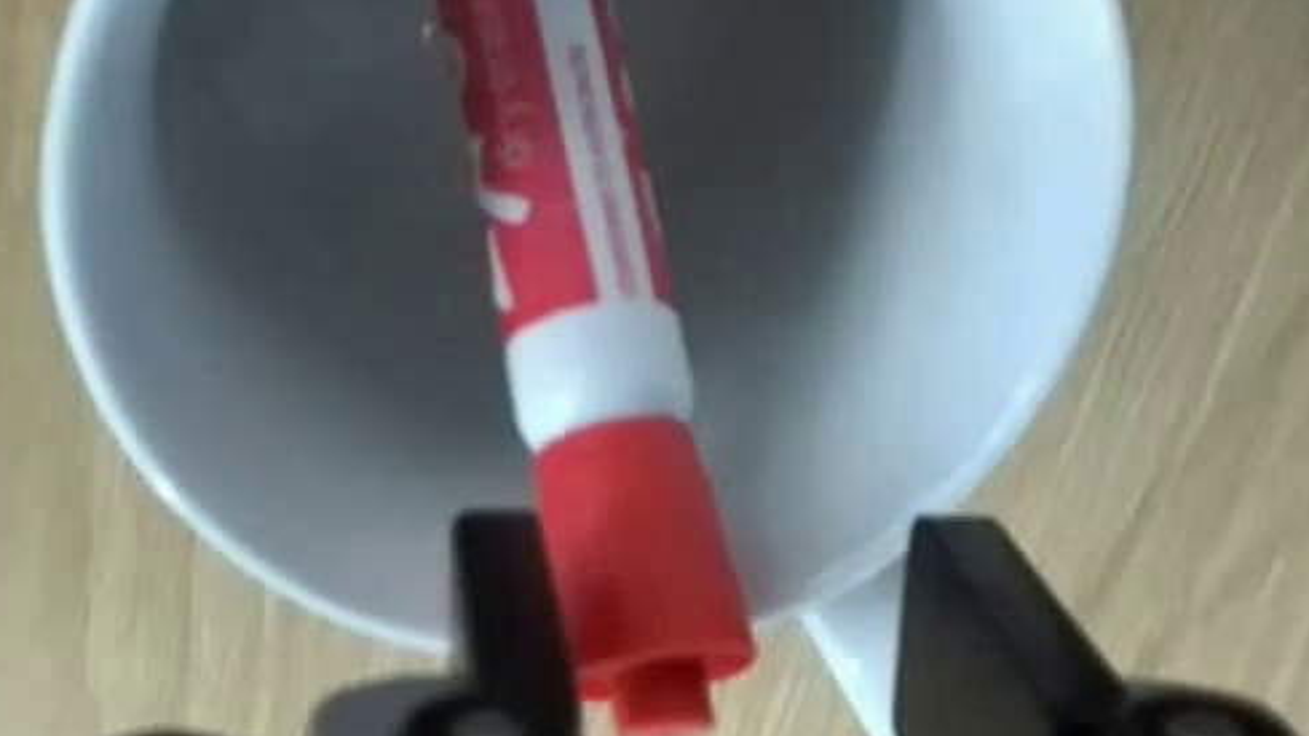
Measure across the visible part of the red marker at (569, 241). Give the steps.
True size ~ 1.6 cm
Edges: (491, 259), (656, 223)
Size in the image = sqrt((656 - 491)**2 + (259 - 223)**2) = 169 px
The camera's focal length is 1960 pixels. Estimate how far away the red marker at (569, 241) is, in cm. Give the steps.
Depth = focal length * true size / size in the image = 1960 * 1.6 / 169 = 18.6 cm
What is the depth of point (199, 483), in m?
0.177
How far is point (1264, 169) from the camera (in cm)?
26.8
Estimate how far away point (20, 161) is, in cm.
26.2
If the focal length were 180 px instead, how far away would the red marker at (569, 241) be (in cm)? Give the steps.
Depth = focal length * true size / size in the image = 180 * 1.6 / 169 = 1.7 cm
